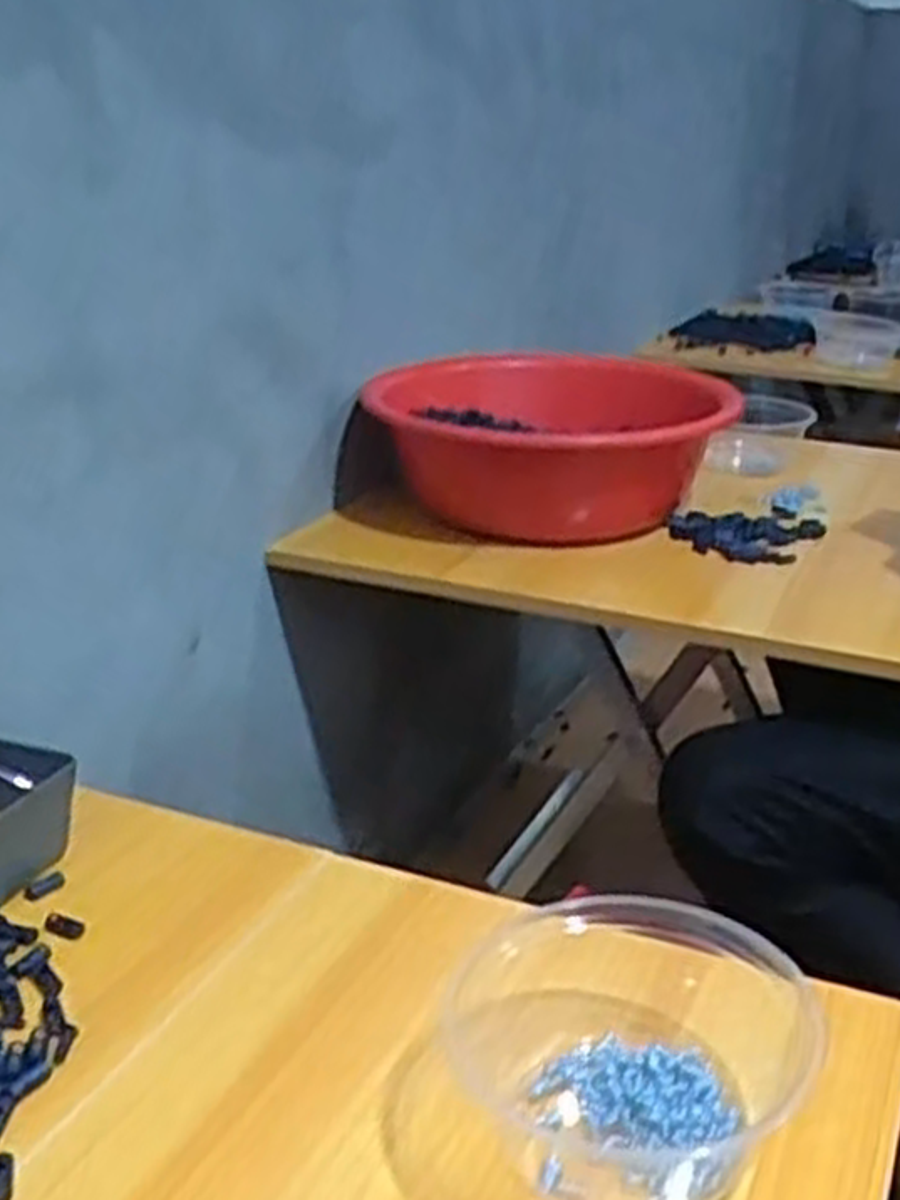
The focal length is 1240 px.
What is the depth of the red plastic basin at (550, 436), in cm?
118.1
